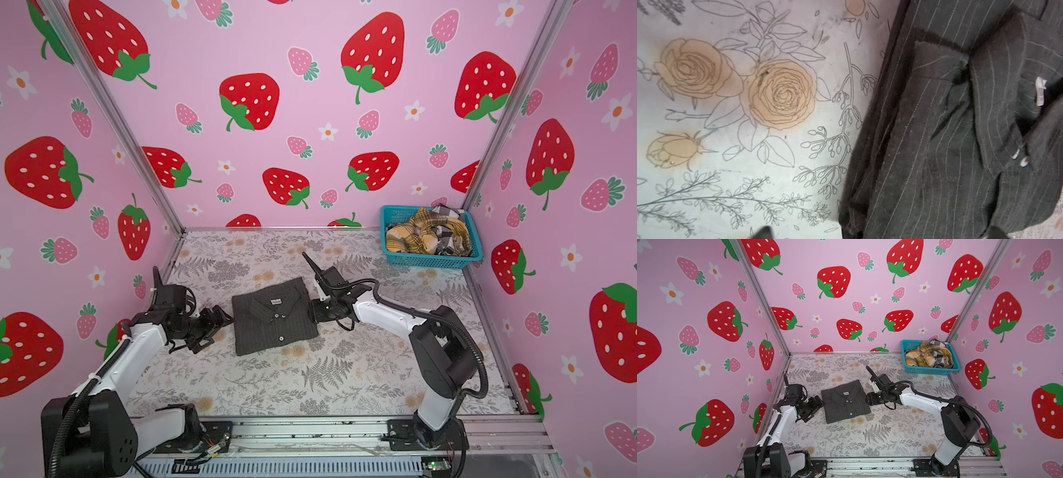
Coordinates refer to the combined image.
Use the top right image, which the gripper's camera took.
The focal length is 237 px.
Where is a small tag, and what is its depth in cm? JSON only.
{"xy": [1039, 90], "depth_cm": 20.0}
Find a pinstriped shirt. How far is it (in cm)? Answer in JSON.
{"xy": [974, 119], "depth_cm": 17.7}
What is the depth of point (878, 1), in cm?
14.8
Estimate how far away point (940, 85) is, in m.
0.140
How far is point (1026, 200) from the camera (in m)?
0.256
